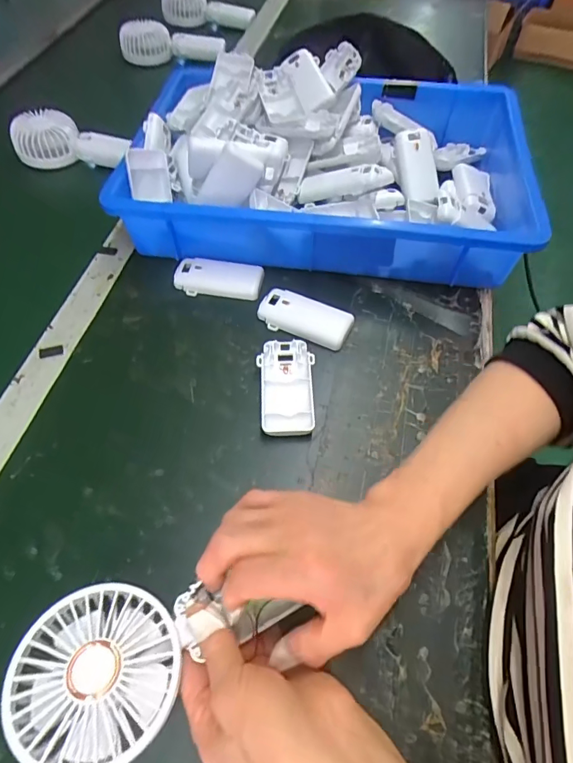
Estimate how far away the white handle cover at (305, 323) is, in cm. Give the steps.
Opposite edges: (260, 303), (349, 333)
Real size ~ 9.4 cm
Size in the image = sqrt((349 - 260)**2 + (333 - 303)**2) = 94 px
Focal length ~ 440 px
Distance from the camera = focal length * real size / size in the image = 440 * 9.4 / 94 = 44.0 cm
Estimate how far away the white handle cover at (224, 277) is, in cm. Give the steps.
Opposite edges: (174, 275), (262, 281)
Real size ~ 9.5 cm
Size in the image = sqrt((262 - 174)**2 + (281 - 275)**2) = 88 px
Distance from the camera = focal length * real size / size in the image = 440 * 9.5 / 88 = 47.5 cm
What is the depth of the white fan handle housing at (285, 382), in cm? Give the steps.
Opposite edges: (287, 341), (286, 436)
Real size ~ 8.7 cm
Size in the image = sqrt((287 - 286)**2 + (436 - 341)**2) = 95 px
Distance from the camera = focal length * real size / size in the image = 440 * 8.7 / 95 = 40.3 cm
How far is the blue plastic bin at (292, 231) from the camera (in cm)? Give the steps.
Opposite edges: (102, 186), (549, 217)
Real size ~ 51.1 cm
Size in the image = sqrt((549 - 102)**2 + (217 - 186)**2) = 448 px
Distance from the camera = focal length * real size / size in the image = 440 * 51.1 / 448 = 50.2 cm
